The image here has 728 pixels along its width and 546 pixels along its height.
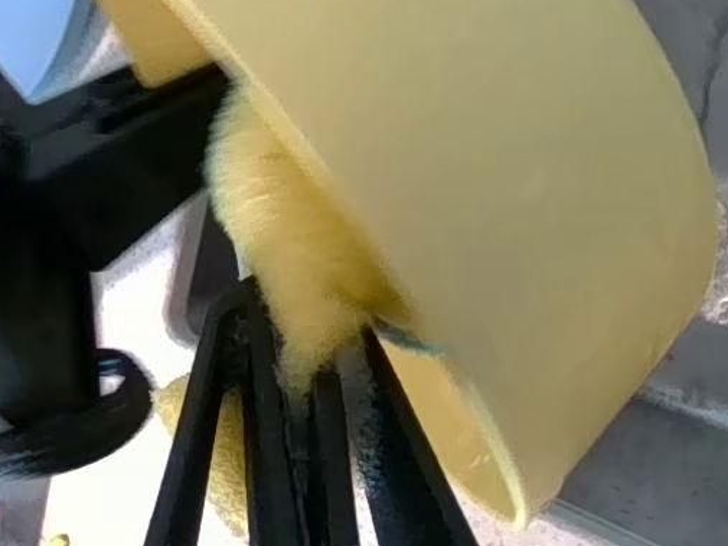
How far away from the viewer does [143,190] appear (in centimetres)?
19.4

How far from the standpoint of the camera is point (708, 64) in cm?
54.5

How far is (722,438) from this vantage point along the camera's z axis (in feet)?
1.681

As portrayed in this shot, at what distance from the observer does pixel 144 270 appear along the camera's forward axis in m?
0.504

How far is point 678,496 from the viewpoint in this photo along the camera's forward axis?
1.510 feet

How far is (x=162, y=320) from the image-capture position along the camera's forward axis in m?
0.493

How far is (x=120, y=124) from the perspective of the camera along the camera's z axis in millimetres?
188

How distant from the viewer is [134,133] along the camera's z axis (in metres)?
0.187

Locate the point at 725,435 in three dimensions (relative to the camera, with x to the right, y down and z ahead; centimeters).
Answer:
(18.4, 8.6, 51.5)

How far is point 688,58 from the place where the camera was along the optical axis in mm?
551
